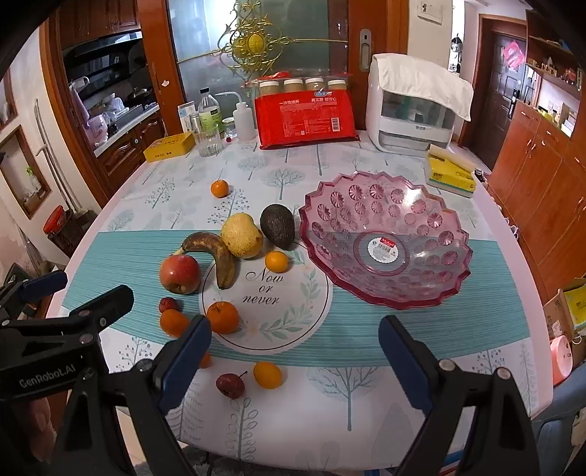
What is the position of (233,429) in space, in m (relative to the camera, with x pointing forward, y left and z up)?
(0.197, 0.074, -0.231)

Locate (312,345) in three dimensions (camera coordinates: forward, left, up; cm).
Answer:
(27.3, -2.5, -13.9)

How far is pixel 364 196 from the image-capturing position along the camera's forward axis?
40.9 cm

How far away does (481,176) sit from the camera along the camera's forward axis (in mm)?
1734

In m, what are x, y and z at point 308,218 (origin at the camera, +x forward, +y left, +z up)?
(0.336, -0.022, 0.030)

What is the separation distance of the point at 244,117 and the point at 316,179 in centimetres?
34.9

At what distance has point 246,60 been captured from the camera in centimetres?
59.4

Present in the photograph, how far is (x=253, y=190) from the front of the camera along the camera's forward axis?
1.640ft

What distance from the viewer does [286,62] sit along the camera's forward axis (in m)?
0.60

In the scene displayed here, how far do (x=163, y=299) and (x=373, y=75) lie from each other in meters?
0.70

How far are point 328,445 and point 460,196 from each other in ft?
1.97

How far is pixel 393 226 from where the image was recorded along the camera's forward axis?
1.293ft

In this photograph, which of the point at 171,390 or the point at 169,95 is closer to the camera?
the point at 171,390

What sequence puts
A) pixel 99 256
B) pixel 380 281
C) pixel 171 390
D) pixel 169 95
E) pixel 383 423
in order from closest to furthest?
pixel 171 390, pixel 383 423, pixel 380 281, pixel 99 256, pixel 169 95

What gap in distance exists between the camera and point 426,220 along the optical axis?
0.36m

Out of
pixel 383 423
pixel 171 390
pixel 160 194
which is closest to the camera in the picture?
pixel 171 390

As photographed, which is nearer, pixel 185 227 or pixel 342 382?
pixel 342 382

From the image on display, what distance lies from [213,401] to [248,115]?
73.0 cm

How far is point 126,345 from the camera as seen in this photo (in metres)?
0.27

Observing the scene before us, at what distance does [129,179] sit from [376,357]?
854 millimetres

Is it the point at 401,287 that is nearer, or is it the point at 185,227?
the point at 401,287

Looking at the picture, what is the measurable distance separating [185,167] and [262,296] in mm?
500

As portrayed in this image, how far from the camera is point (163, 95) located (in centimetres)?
66.0
